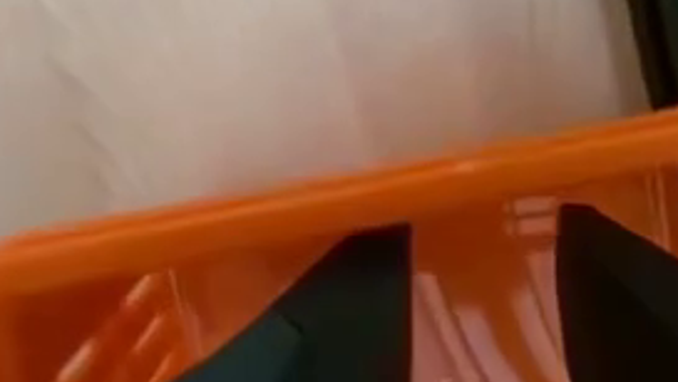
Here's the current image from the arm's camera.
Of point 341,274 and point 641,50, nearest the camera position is point 341,274.
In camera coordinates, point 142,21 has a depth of 13.4 centimetres.
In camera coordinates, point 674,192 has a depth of 13.2 centimetres.
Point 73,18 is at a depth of 13.3 centimetres.
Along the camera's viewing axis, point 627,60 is 14.2 centimetres out.
